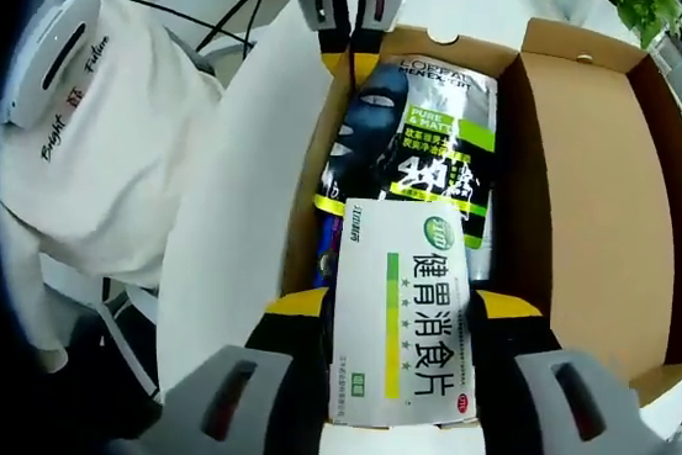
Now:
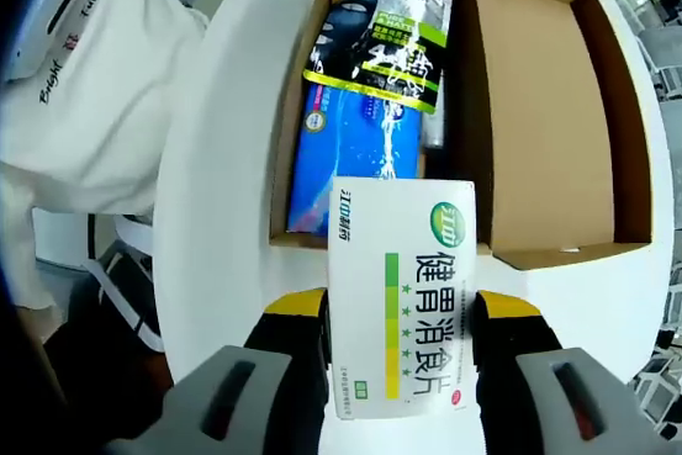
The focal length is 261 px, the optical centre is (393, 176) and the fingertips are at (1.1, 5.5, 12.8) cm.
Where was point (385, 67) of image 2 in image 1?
[419, 189]
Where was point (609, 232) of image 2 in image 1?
[662, 351]
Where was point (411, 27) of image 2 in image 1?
[450, 128]
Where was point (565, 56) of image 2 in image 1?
[627, 140]
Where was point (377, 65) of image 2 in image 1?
[410, 188]
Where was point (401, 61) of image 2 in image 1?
[439, 178]
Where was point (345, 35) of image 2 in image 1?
[369, 142]
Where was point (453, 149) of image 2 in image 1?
[503, 284]
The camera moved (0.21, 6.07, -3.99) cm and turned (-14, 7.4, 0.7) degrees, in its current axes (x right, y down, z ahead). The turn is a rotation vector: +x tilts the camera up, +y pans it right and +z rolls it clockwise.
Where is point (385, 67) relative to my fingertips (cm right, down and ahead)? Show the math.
Match in image 1: (419, 189)
Lens distortion: too large to triangulate
Depth by eye ≈ 21.1 cm
Right of the camera ≈ -0.7 cm
Down from the camera ≈ -9.4 cm
From the fingertips = (right, down, depth) - fingertips = (-0.7, -9.4, 21.1) - (1.1, 5.5, 12.8) = (-1.8, -14.9, 8.3) cm
Would closing now pinch that exact spot? no
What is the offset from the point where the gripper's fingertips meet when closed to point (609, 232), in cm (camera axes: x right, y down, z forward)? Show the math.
Match in image 1: (662, 351)
Lens distortion: too large to triangulate
Depth by eye ≈ 17.9 cm
Right of the camera ≈ 20.5 cm
Down from the camera ≈ 5.3 cm
From the fingertips = (right, down, depth) - fingertips = (20.5, 5.3, 17.9) - (1.1, 5.5, 12.8) = (19.4, -0.2, 5.1) cm
Would closing now pinch that exact spot? no
